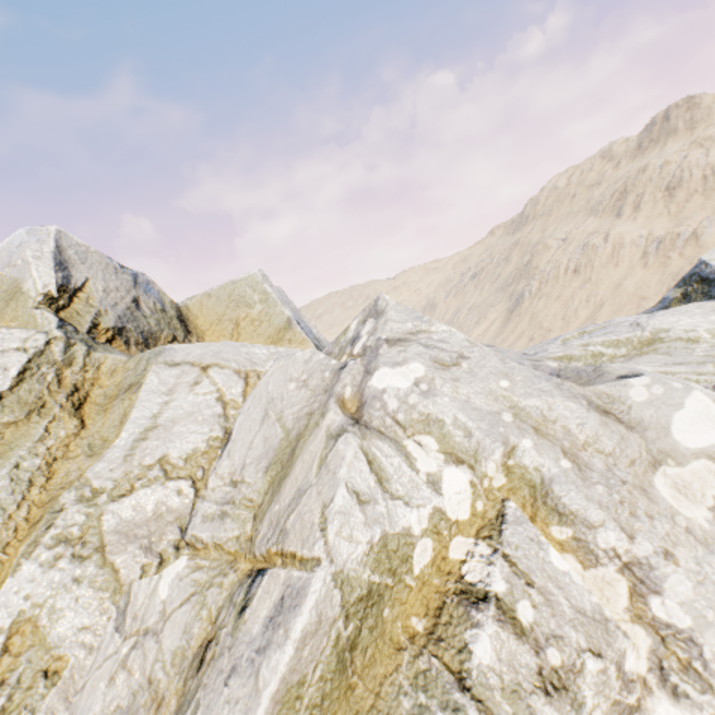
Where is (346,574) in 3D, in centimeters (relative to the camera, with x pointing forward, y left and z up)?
(441, 9, -192)

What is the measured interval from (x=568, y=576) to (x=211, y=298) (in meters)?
14.6

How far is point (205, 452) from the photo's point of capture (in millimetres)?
9263

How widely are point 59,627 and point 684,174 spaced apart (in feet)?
291

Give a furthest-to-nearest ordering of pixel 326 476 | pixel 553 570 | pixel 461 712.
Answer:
pixel 326 476, pixel 553 570, pixel 461 712

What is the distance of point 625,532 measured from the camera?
171 inches

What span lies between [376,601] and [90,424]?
8.22 meters

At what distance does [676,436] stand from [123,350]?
40.0ft

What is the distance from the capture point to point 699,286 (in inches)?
596

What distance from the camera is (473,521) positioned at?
200 inches

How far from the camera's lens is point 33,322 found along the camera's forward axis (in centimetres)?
1090

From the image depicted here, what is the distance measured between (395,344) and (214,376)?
4987mm

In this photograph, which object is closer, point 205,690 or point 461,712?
point 461,712

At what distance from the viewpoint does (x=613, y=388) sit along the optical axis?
549 cm

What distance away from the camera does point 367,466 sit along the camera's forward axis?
5161 mm

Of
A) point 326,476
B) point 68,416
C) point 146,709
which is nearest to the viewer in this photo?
point 326,476

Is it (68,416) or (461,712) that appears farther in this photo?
(68,416)

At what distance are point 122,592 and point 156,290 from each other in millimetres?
9677

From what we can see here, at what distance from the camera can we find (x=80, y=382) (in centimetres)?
1067

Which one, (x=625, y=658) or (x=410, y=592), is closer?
(x=625, y=658)

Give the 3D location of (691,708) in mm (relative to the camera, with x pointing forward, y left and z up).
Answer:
(3673, -2498, -2606)

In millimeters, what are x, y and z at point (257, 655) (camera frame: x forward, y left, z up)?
(4445, 871, -2612)

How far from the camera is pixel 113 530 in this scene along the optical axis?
8399 millimetres
